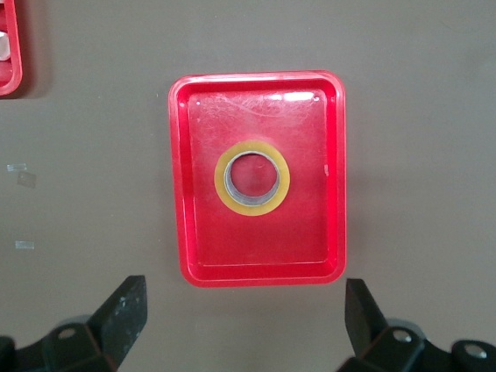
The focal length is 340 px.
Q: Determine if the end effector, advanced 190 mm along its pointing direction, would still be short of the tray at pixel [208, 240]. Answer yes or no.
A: yes
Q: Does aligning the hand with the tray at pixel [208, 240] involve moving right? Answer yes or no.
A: no
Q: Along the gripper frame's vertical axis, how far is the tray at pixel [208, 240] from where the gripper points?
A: 115 mm down
